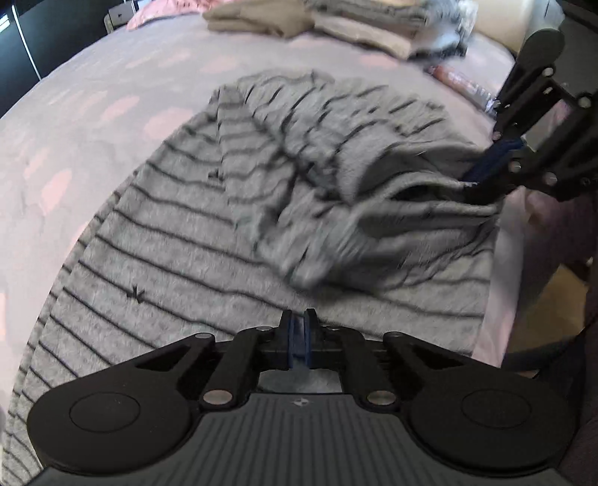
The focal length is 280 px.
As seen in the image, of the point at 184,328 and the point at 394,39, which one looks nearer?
the point at 184,328

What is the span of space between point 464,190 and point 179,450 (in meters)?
0.176

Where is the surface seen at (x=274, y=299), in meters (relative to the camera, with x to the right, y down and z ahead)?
(-0.015, 0.027, 0.156)

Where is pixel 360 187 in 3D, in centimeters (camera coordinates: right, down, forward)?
(3.2, -3.6, 15.0)

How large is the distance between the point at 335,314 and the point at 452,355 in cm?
8.3

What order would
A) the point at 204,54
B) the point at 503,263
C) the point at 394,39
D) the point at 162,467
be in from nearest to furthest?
the point at 162,467, the point at 503,263, the point at 394,39, the point at 204,54

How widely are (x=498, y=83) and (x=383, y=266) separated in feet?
1.712

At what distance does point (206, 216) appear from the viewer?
0.607 feet

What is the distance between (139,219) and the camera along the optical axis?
0.608ft

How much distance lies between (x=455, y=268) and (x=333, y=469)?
159 millimetres

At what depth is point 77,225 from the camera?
0.676ft

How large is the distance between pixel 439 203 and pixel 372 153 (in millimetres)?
48

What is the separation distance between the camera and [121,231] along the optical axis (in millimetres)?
180

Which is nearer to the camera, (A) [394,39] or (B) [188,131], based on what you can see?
(B) [188,131]

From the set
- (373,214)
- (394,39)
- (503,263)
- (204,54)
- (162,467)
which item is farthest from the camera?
(204,54)

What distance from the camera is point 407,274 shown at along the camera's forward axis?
0.161 metres

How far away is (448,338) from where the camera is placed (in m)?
0.145

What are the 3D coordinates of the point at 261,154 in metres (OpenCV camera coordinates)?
(-0.030, -0.070, 0.191)

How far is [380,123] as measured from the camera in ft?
0.538

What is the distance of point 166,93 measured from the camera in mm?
324

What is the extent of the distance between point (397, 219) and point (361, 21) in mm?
413

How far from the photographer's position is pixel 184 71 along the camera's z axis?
36.6 centimetres

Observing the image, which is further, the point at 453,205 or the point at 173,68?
the point at 173,68
